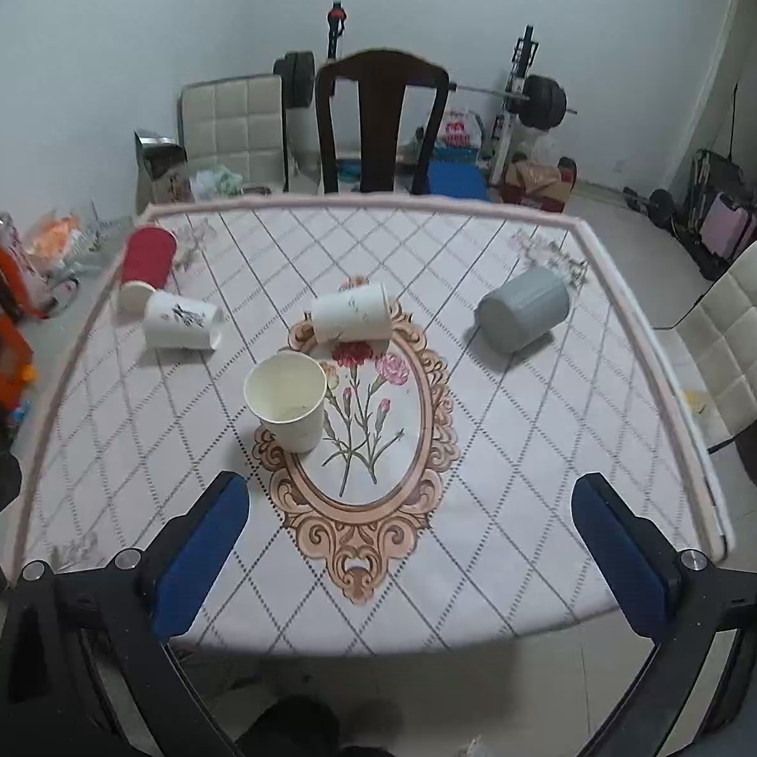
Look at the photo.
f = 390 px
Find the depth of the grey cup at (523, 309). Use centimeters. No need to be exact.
44 cm
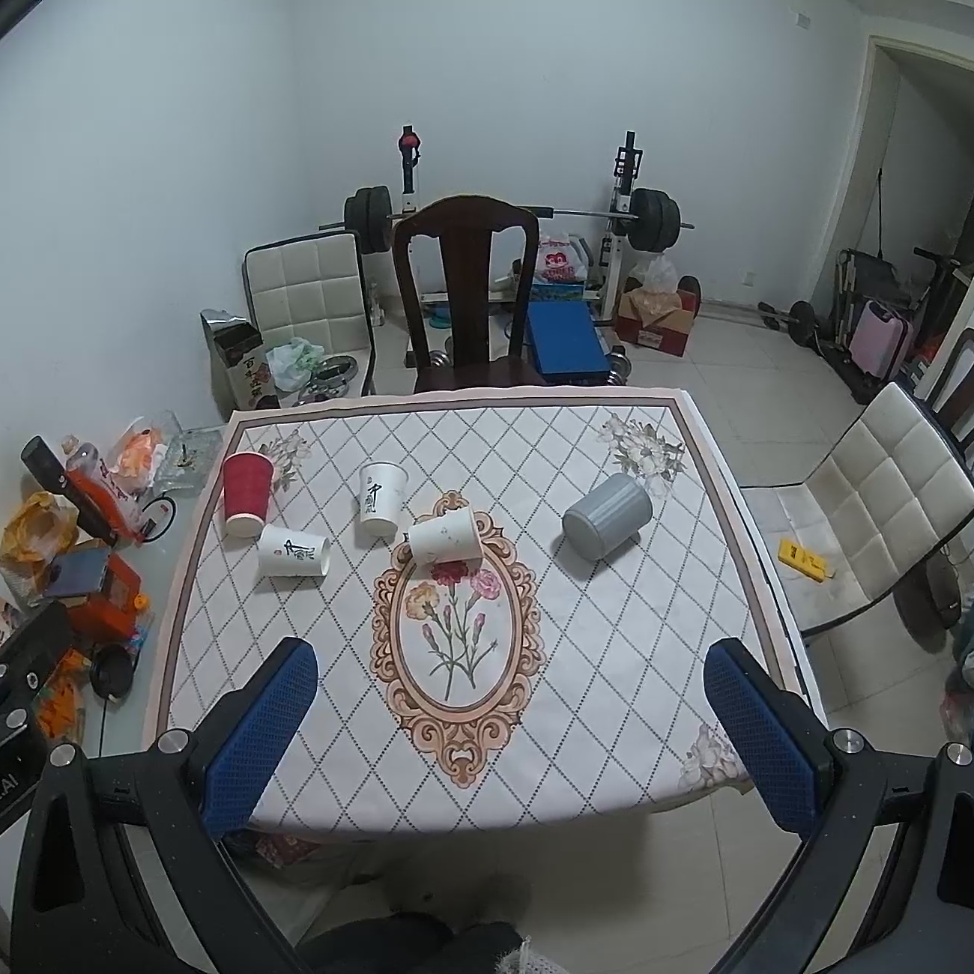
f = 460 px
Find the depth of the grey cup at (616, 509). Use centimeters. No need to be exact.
59 cm
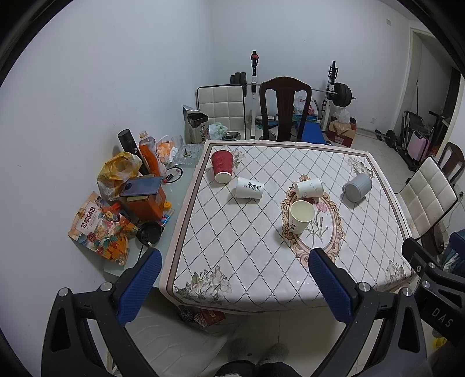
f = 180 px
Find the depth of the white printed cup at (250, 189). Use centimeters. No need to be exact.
58 cm
